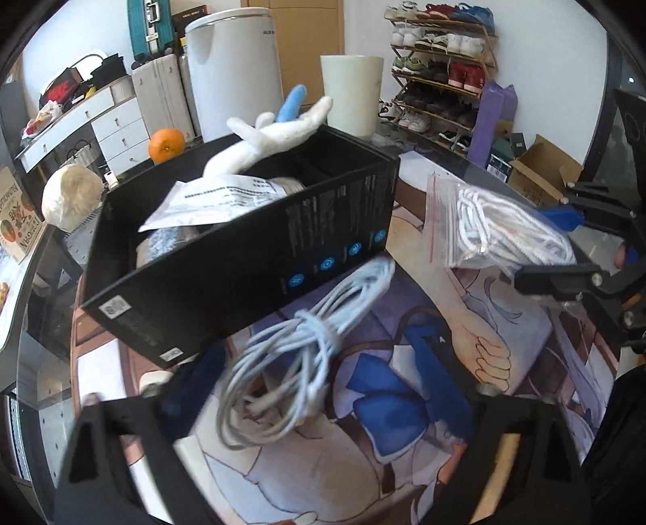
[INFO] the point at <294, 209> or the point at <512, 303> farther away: The point at <512, 303>
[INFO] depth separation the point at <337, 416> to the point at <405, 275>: 0.056 m
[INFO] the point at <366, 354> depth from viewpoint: 0.131 m
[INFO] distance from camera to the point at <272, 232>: 0.107 m
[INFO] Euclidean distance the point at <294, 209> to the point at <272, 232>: 0.014 m
